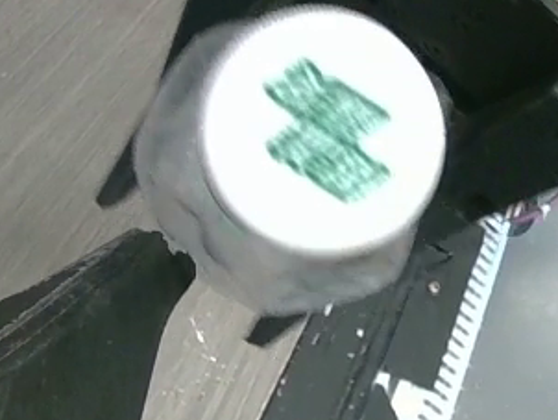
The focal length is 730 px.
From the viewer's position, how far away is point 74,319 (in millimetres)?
111

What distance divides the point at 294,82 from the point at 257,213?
0.016 m

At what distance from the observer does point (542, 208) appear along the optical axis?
0.614 m

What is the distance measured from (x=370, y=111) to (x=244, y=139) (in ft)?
0.050

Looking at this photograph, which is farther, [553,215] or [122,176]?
[553,215]

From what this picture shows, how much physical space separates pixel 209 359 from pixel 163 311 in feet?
0.978

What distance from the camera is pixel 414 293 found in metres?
0.525

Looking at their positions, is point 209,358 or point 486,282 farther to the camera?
point 486,282

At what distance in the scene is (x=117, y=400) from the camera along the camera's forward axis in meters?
0.128

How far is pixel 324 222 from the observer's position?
85 mm

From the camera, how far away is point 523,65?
0.152 metres

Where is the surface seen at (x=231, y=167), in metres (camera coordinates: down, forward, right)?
(-0.005, 0.084, -0.005)

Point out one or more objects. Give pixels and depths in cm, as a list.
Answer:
- white cap [326, 130]: 8.5 cm

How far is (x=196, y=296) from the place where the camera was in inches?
17.69

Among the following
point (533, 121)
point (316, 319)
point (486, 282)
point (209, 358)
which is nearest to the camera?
point (533, 121)

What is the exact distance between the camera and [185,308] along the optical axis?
1.458ft

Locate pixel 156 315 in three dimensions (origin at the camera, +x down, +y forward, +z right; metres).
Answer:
(0.020, 0.148, -0.023)

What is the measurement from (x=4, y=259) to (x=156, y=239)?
0.936 ft
